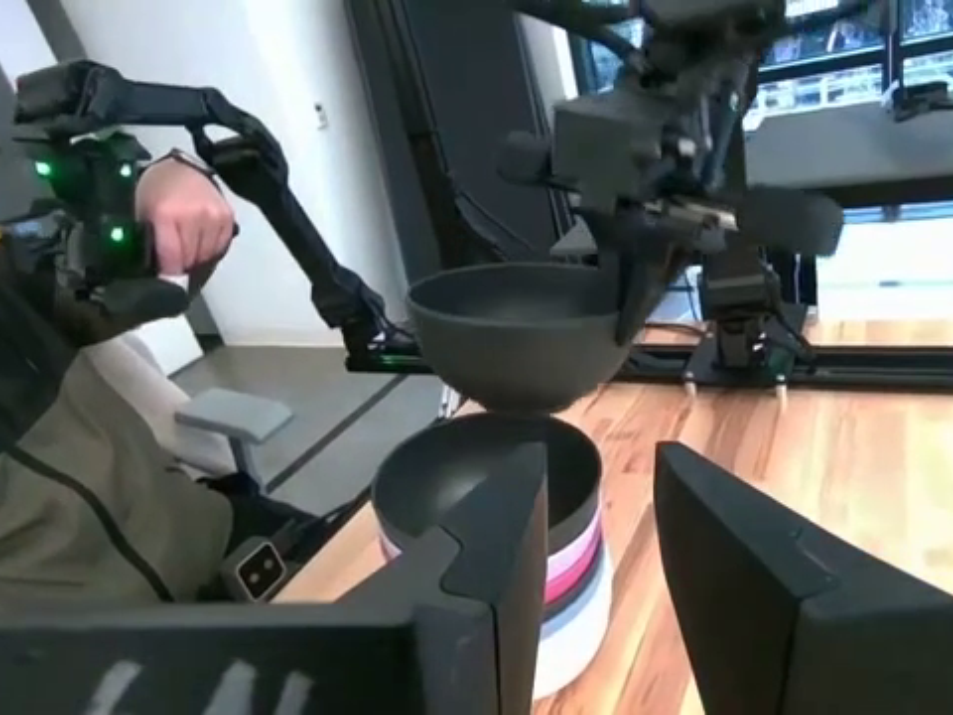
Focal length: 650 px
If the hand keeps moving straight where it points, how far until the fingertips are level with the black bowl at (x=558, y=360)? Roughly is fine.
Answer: 9 inches.
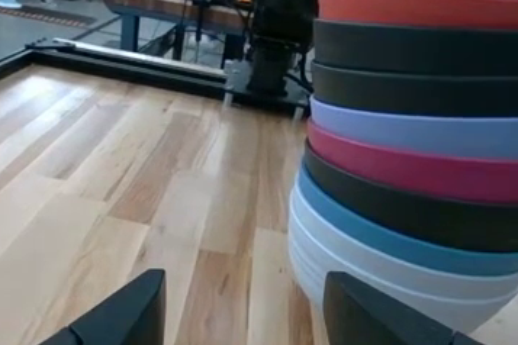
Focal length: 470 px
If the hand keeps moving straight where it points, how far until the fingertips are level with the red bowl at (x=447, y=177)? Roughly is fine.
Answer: 4 inches.
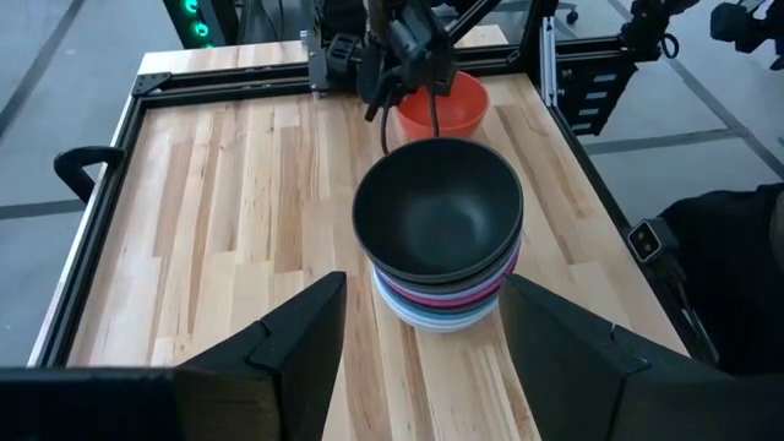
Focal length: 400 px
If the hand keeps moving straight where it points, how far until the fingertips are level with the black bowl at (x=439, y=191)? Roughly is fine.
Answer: 12 inches.
